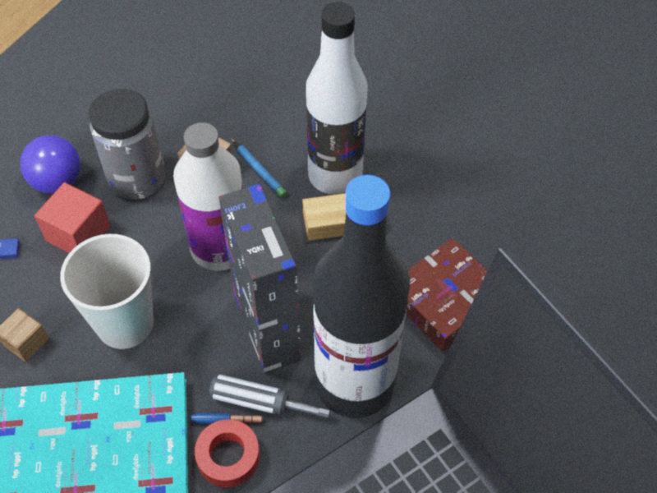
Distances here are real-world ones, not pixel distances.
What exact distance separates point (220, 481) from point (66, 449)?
0.469 feet

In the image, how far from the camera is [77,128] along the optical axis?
1.046 m

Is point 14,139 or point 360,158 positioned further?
point 14,139

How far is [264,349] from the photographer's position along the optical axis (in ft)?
2.750

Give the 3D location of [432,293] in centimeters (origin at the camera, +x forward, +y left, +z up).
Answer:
(89.4, -10.1, -4.6)

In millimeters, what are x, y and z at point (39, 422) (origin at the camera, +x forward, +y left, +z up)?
(835, 263, -160)

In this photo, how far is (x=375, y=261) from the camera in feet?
2.201

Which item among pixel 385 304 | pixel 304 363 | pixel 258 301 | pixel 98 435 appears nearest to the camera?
pixel 385 304

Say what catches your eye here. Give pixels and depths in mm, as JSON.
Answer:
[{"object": "jar", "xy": [126, 143], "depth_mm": 911}, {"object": "plug", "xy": [221, 416], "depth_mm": 845}]

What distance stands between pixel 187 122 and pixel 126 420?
0.371 metres

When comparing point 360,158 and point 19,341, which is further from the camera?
point 360,158

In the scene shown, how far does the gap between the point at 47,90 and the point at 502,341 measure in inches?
24.95

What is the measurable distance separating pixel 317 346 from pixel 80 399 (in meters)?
0.235

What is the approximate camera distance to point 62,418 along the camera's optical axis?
0.837 meters

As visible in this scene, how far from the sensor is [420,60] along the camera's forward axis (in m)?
1.107

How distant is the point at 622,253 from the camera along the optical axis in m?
0.957

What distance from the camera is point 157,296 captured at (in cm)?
92.6

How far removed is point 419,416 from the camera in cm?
84.3
